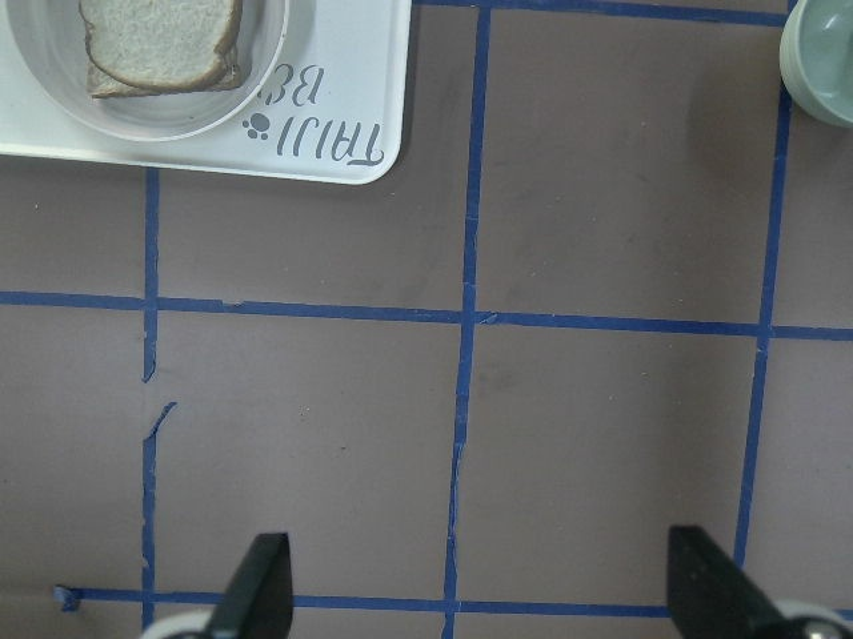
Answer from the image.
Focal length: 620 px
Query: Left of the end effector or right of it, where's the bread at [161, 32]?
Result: left
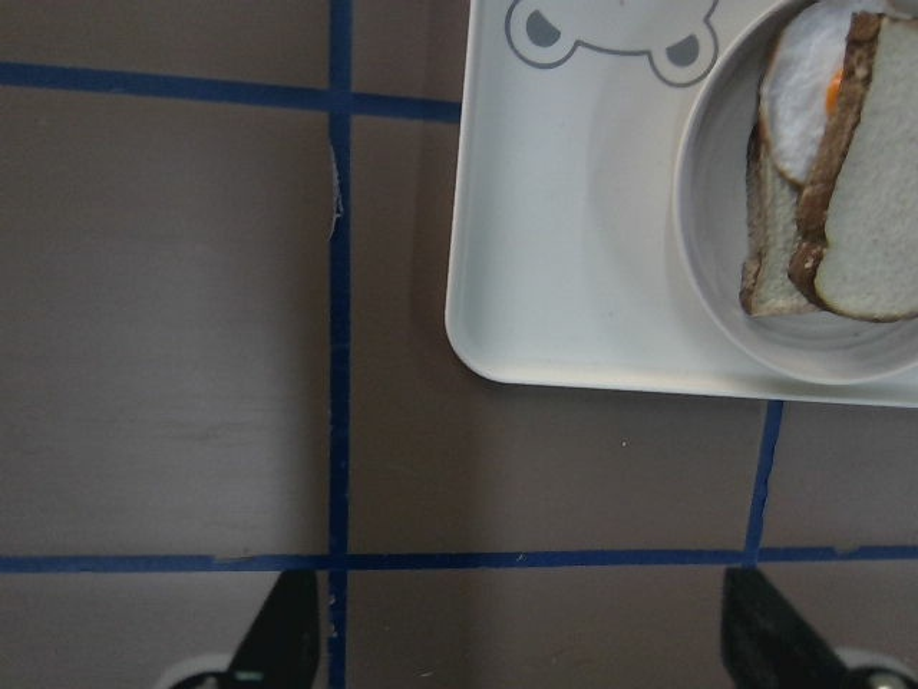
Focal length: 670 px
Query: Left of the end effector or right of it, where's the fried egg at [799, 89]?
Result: right
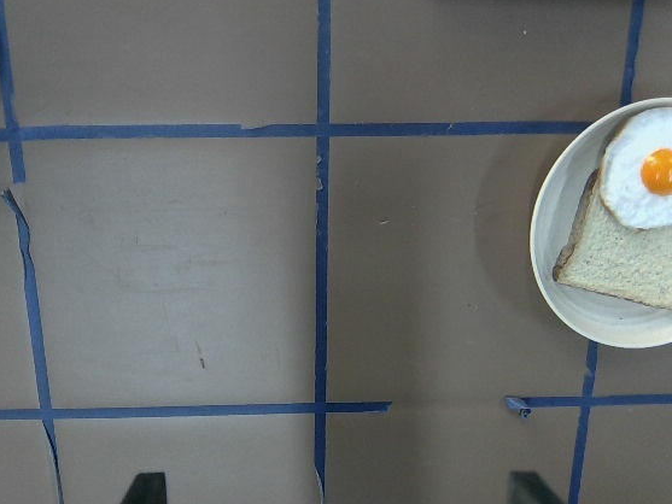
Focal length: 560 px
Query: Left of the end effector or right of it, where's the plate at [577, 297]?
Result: right
